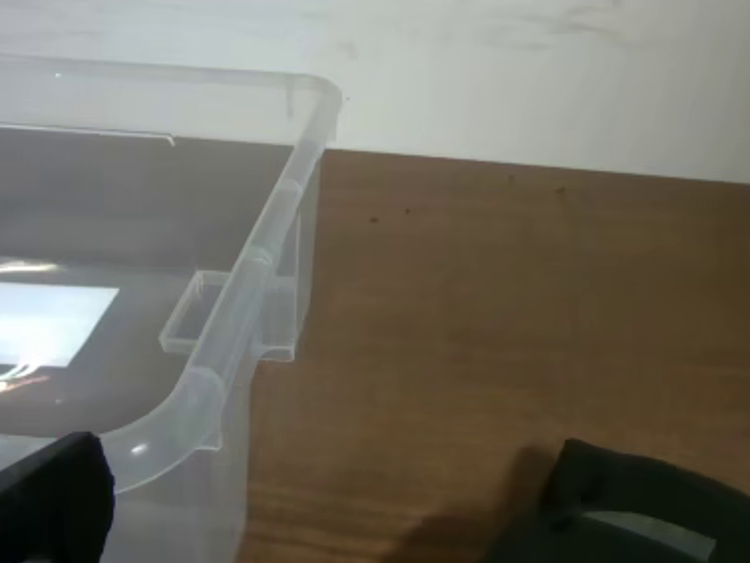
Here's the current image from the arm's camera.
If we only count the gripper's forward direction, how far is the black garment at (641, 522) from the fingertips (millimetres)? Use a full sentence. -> The forward offset of the black garment at (641, 522) from the gripper's fingertips along the tool axis is 104 millimetres.
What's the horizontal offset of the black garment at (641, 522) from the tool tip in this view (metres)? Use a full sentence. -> I need to move sideways to line up with the black garment at (641, 522), and the move is 0.085 metres to the right.
